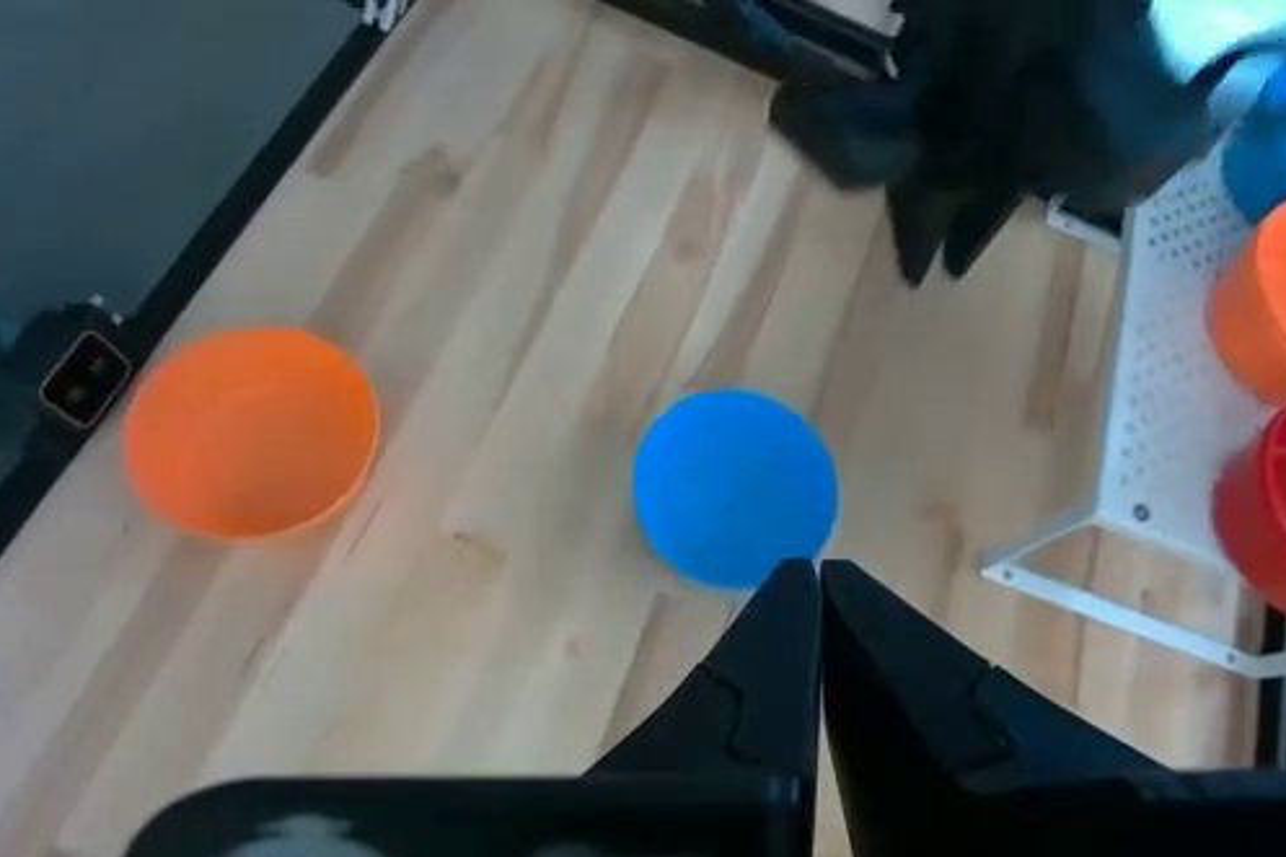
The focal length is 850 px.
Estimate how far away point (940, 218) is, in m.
0.351
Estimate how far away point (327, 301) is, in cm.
50.8
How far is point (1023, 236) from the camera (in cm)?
66.2
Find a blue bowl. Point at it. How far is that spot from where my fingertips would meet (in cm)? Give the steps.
Where the fingertips would meet: at (837, 604), depth ~ 10.9 cm
Blue bowl: at (736, 467), depth ~ 49.0 cm
Ahead = object depth - fingertip depth = 49.0 - 10.9 = 38.1 cm
Right of the fingertips ~ -2.2 cm
Down from the fingertips ~ -1.5 cm
Straight-line distance = sqrt(ahead**2 + right**2 + down**2) = sqrt(38.1**2 + (-2.2)**2 + (-1.5)**2) = 38.2 cm
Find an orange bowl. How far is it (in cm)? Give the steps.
Position in the image: (252, 428)
Edges: (252, 330), (252, 537)
Apparent size = 537 - 330 = 207 px
Real size ~ 11.1 cm
Depth = focal length * real size / apparent size = 850 * 11.1 / 207 = 45.6 cm
